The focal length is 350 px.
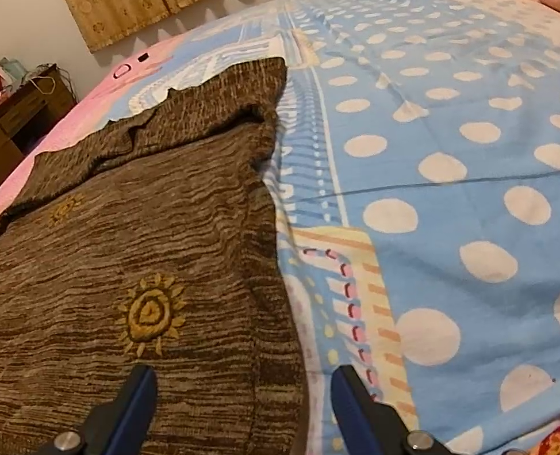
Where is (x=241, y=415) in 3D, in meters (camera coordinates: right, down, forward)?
(-0.016, 0.085, 0.145)

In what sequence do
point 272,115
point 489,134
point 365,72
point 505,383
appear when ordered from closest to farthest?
point 505,383, point 489,134, point 272,115, point 365,72

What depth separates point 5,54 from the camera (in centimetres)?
187.2

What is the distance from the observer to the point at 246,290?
184 mm

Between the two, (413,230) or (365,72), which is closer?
(413,230)

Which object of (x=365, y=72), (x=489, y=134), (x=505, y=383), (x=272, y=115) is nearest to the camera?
(x=505, y=383)

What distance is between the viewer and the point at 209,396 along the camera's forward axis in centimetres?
15.5

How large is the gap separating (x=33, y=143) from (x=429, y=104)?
239.2cm

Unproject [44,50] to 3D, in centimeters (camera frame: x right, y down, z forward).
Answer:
(-165.3, -140.6, 195.7)

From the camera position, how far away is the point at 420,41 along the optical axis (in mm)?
393

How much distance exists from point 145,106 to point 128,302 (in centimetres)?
42.5

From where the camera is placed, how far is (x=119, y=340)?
19.2 centimetres

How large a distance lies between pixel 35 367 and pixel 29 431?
5.0 cm

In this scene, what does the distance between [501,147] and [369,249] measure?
127mm

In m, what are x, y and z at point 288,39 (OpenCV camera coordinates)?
(0.025, -0.339, 0.572)

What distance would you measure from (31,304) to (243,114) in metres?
0.256

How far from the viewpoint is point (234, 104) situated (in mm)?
353

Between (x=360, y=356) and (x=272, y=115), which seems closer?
(x=360, y=356)

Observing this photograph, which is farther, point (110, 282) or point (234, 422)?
point (110, 282)

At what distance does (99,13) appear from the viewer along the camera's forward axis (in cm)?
182.3

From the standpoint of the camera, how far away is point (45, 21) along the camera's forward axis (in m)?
1.804

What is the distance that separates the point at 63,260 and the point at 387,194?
26.3 centimetres

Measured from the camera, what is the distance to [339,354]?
15.2 centimetres
